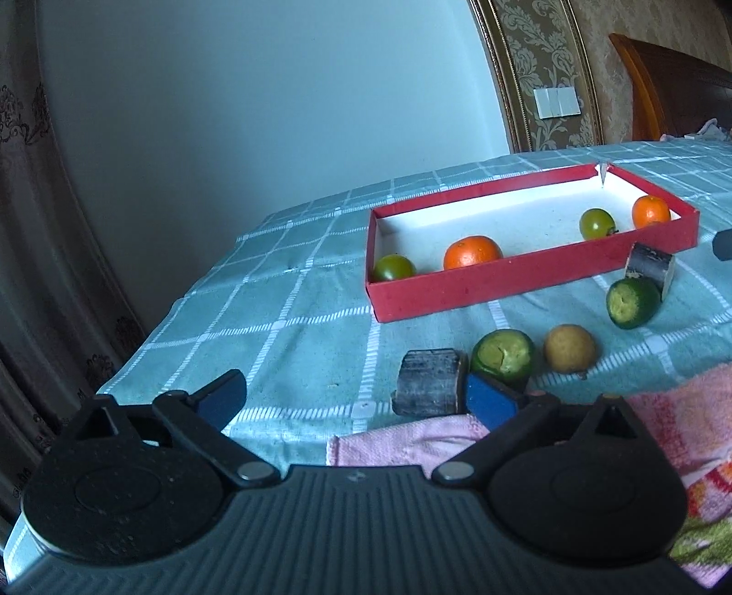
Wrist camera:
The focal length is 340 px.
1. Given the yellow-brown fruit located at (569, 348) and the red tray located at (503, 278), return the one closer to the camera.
That's the yellow-brown fruit.
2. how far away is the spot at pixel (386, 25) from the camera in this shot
Its depth is about 70.2 cm.
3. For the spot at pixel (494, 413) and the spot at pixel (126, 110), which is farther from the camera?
I'd go with the spot at pixel (126, 110).
